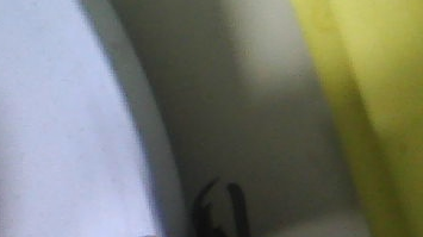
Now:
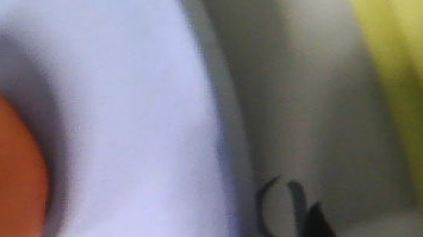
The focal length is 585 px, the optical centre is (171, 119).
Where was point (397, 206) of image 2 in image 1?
[339, 209]
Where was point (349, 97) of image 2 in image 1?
[288, 90]
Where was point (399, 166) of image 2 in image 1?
[340, 165]
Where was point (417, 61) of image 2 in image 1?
[351, 51]
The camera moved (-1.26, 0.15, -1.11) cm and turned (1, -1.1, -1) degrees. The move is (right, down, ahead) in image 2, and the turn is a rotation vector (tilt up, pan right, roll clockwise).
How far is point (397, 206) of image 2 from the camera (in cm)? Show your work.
In image 1: (339, 209)
Lens distortion: small
With the camera's turn undone = (339, 209) rotated by (-1, 1.1, 1) degrees = (350, 223)
Shift in x = 350 - 397 = -47 px
Pixels from centre = 350 - 171 = 179 px
Depth = (focal length * move right - pixels from centre * move ahead) / shift = (585 * (-1.26) - 179 * (-1.11)) / (-47) = (-737.1 - (-198.69)) / (-47) = -538.41 / (-47) = 11.5 cm
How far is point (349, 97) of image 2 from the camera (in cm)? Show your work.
In image 1: (288, 90)
Lens distortion: small
With the camera's turn undone = (288, 90) rotated by (-1, 1.1, 1) degrees = (300, 102)
Shift in x = 300 - 349 = -49 px
Pixels from centre = 300 - 171 = 129 px
Depth = (focal length * move right - pixels from centre * move ahead) / shift = (585 * (-1.26) - 129 * (-1.11)) / (-49) = (-737.1 - (-143.19)) / (-49) = -593.91 / (-49) = 12.1 cm
